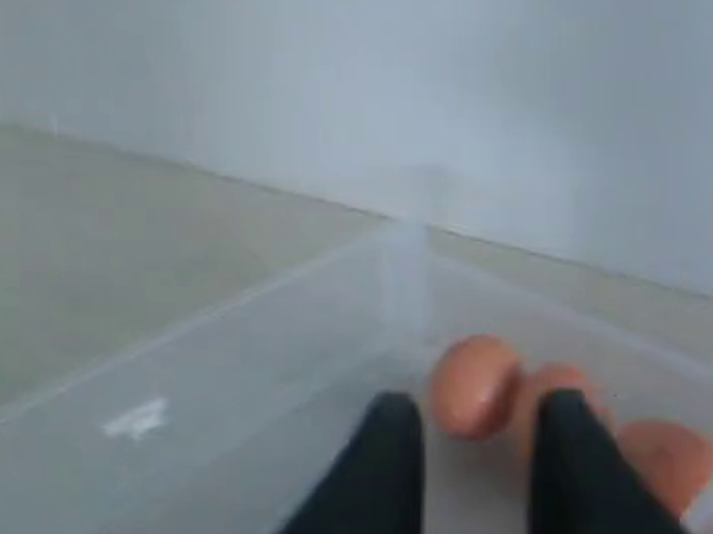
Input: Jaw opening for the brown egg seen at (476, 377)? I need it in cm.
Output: roughly 4.0cm
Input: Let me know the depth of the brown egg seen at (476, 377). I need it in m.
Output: roughly 0.442m
